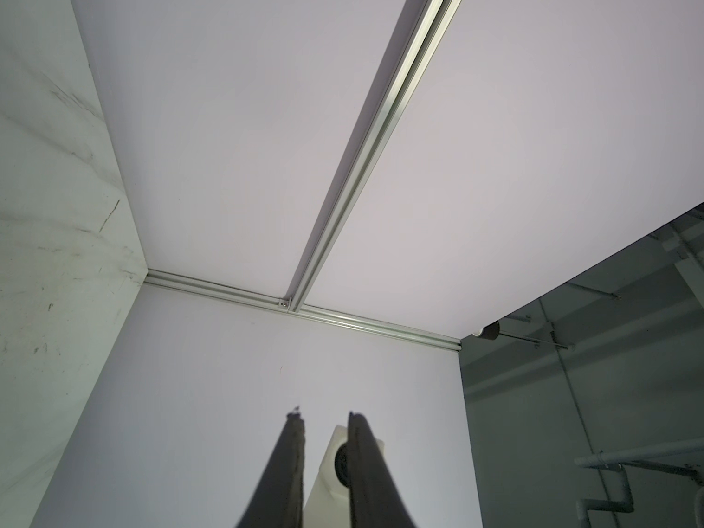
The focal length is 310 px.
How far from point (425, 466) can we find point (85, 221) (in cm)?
90.4

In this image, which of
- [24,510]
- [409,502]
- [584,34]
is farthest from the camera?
[409,502]

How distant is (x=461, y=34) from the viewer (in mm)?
358

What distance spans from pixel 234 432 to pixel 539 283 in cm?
78.2

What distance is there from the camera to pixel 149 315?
2.490ft

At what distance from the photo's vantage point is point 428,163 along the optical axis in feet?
1.632

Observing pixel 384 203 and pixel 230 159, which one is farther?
pixel 384 203

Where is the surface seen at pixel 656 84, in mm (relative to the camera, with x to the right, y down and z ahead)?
(370, -205, 403)

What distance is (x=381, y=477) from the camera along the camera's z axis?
0.071m

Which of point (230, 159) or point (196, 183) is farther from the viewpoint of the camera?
point (196, 183)

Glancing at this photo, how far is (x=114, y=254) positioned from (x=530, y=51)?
0.707 meters

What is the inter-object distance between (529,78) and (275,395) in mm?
773

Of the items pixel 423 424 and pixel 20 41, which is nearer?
pixel 20 41

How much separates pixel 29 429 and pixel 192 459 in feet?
1.045

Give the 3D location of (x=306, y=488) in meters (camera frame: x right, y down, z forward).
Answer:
(-0.106, 0.477, 0.722)

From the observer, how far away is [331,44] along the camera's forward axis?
0.376 m

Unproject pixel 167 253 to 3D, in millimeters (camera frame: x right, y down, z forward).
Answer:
(-447, -24, 726)

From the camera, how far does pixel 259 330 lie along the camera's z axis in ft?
2.779

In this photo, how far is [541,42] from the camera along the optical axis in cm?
36.4

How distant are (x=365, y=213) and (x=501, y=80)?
0.279 meters

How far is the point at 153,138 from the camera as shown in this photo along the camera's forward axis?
47.9 cm

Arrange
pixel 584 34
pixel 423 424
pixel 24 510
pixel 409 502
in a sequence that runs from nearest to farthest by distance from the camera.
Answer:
pixel 584 34 < pixel 24 510 < pixel 409 502 < pixel 423 424

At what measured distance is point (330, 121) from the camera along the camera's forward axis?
17.97 inches
